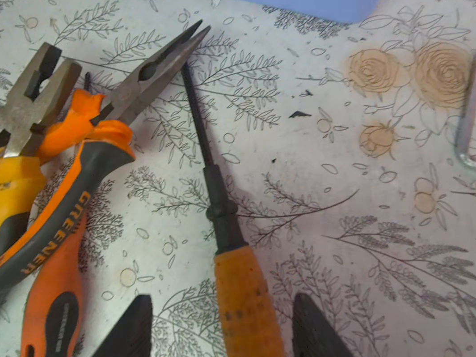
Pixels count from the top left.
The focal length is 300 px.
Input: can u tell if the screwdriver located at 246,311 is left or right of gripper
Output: Right.
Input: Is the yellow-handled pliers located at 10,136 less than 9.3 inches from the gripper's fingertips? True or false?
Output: True.
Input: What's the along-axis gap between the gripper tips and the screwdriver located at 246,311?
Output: Around 2.6 centimetres.
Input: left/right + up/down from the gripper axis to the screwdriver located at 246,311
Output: 1.2 centimetres right, then 3.7 centimetres down.
